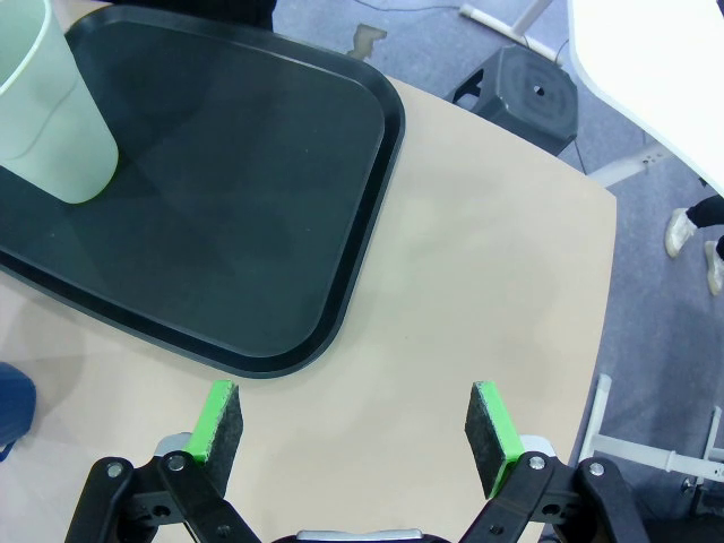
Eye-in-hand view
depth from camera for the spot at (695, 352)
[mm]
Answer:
~1413 mm
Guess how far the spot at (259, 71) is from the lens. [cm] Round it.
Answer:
~30 cm
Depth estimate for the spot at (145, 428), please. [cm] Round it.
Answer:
~26 cm
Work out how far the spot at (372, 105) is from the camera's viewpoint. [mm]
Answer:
~320 mm
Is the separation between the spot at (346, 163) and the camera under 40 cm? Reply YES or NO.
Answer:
YES
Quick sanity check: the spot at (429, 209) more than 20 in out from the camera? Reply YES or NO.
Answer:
NO
